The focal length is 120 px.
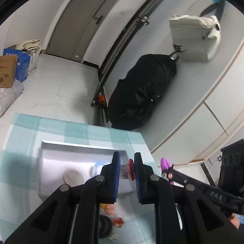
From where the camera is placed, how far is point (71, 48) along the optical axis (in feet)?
5.91

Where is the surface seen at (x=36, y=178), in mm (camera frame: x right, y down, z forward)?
(-168, 106, 158)

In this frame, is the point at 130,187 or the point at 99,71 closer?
the point at 130,187

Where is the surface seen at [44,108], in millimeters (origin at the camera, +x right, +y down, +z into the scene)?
(-659, -119, 820)

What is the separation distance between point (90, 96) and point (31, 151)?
3.959 feet

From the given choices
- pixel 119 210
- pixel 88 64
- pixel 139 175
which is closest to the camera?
pixel 139 175

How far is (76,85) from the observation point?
135.0cm

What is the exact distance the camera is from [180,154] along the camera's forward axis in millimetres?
767

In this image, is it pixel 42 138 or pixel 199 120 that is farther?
pixel 199 120

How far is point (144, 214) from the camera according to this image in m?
0.21

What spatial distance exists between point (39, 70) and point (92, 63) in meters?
1.24

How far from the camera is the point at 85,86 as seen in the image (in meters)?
1.45

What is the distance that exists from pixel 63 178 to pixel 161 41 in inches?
37.09

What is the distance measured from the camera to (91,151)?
8.90 inches

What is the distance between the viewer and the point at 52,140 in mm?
242

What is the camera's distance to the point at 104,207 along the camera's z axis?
0.18 meters

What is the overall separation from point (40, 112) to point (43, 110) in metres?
0.04
